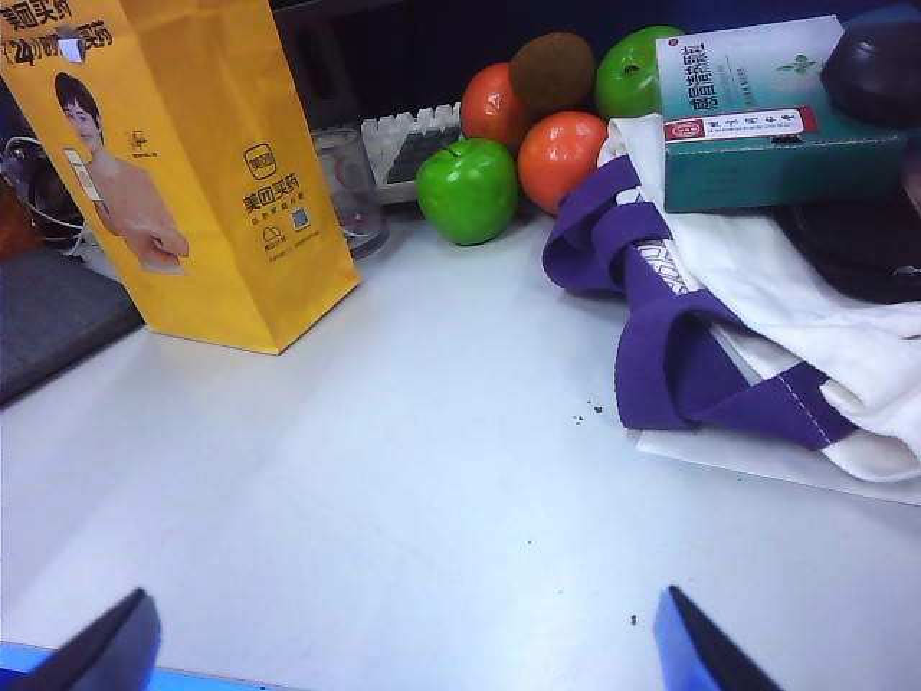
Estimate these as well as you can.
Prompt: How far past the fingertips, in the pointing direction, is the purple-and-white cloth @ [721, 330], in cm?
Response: 18.1

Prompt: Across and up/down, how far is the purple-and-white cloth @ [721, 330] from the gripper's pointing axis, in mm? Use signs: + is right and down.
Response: 113, 59

